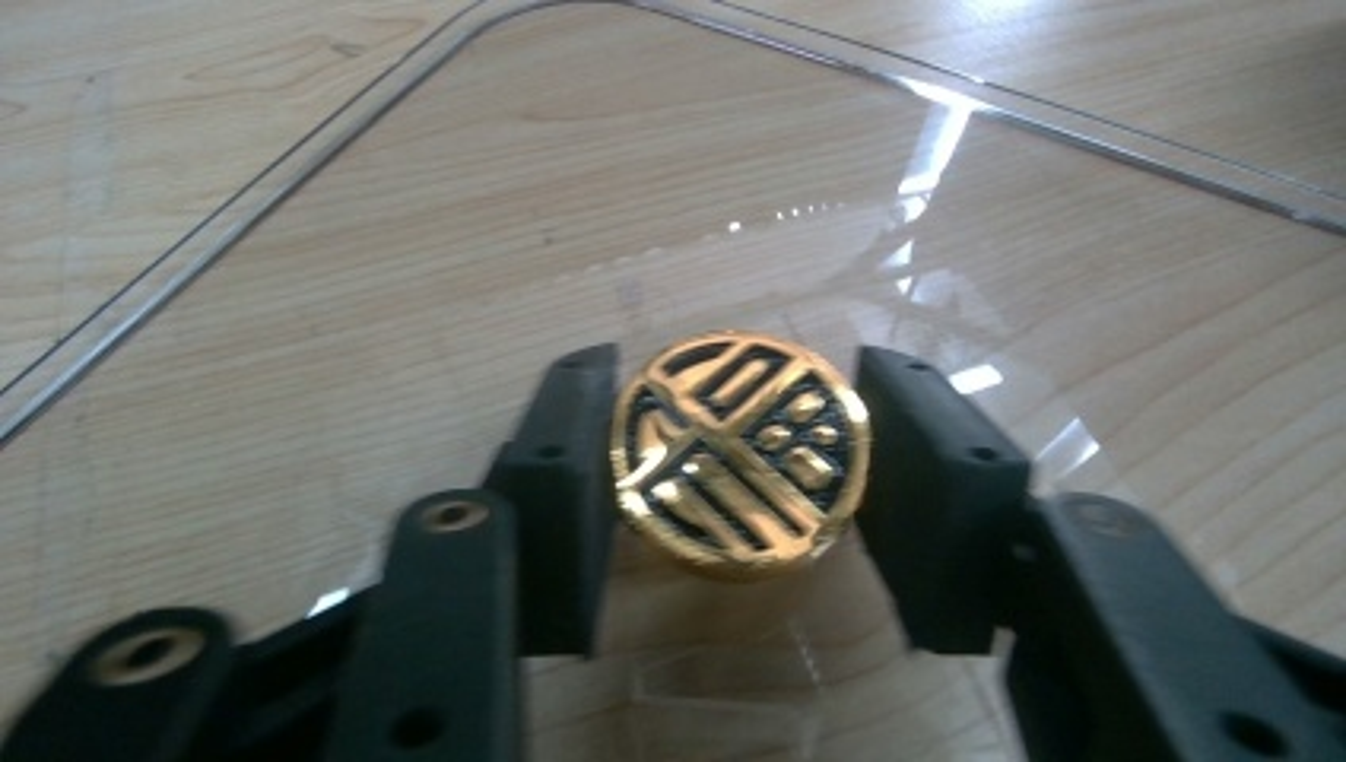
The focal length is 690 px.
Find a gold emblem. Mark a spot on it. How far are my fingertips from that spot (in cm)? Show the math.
Where the fingertips would meet: at (731, 427), depth ≈ 11.4 cm
Gold emblem: at (741, 420), depth ≈ 8.8 cm
Forward = object depth - fingertip depth = 8.8 - 11.4 = -2.6 cm
Right of the fingertips ≈ -0.1 cm
Down from the fingertips ≈ -0.3 cm
Total distance = √(forward² + right² + down²) = √((-2.6)² + (-0.1)² + (-0.3)²) = 2.6 cm
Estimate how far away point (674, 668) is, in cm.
10.4
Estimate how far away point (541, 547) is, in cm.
7.5
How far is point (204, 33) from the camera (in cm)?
18.7
